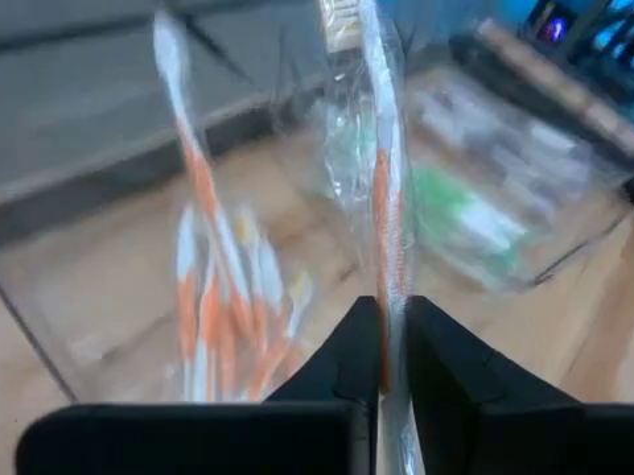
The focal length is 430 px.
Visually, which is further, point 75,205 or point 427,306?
point 75,205

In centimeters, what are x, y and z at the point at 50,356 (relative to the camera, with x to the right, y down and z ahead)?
(-14.5, 6.6, 24.7)

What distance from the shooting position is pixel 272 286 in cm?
30.2

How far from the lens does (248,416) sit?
0.113 ft

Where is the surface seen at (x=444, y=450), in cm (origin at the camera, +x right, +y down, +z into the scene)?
(2.1, 3.5, 6.8)

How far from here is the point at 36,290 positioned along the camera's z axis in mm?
267

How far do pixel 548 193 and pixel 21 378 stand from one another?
45.5 centimetres

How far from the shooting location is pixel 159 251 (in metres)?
0.30

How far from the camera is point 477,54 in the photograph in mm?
558

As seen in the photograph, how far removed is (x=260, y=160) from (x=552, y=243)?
291 mm

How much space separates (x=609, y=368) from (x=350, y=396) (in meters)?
0.37

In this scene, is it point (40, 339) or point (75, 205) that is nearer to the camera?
point (40, 339)

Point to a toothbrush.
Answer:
[386, 198]

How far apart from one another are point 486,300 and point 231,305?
0.20 m

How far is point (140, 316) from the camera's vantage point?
0.27m

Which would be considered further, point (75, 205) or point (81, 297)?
point (75, 205)

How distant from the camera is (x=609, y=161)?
0.50 meters

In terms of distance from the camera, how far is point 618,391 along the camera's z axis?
0.32 m
